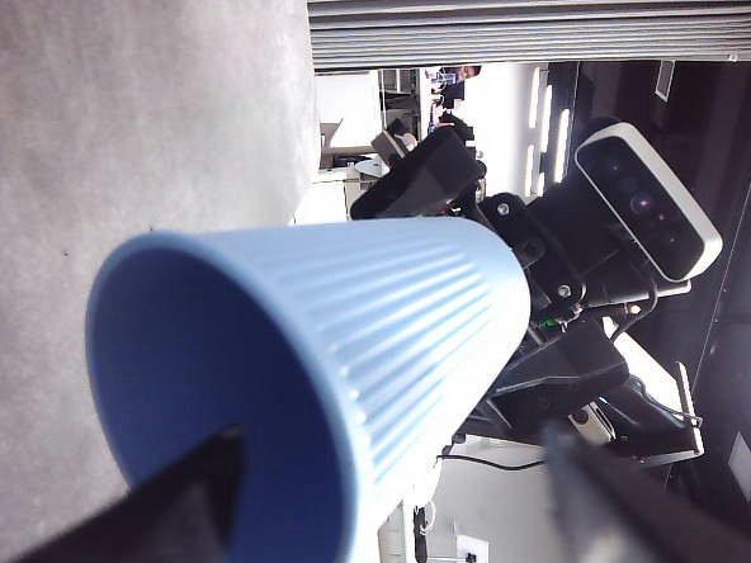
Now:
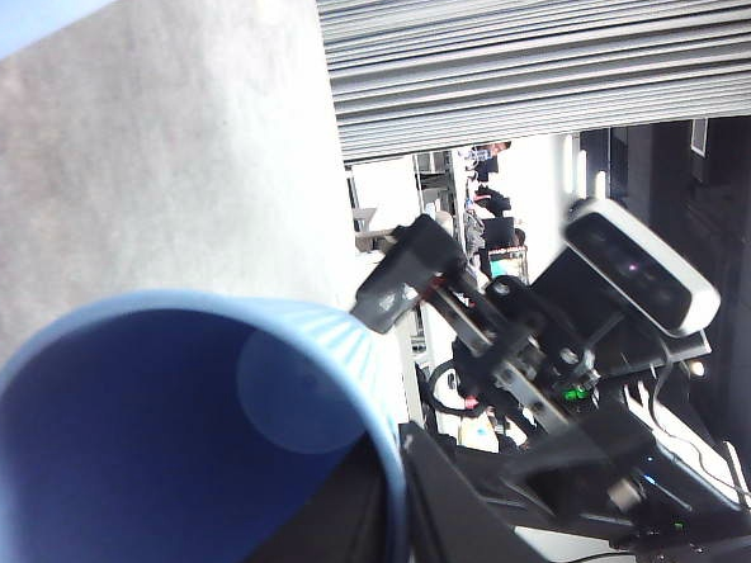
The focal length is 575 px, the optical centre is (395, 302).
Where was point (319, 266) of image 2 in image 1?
[284, 174]
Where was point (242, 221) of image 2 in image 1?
[210, 112]
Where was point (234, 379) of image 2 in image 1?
hidden
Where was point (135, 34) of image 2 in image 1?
out of view
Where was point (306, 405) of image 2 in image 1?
hidden
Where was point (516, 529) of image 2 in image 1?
[478, 439]
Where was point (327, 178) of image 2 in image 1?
[297, 79]
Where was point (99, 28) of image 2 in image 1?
out of view
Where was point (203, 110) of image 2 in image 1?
out of view
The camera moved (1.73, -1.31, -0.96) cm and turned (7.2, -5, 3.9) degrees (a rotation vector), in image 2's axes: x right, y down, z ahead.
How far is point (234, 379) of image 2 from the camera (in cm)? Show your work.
Same point in image 1: hidden, so can't triangulate
Estimated depth ≈ 18.3 cm
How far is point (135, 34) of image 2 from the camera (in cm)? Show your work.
Same point in image 1: out of view, so can't triangulate
Estimated depth ≈ 36.3 cm
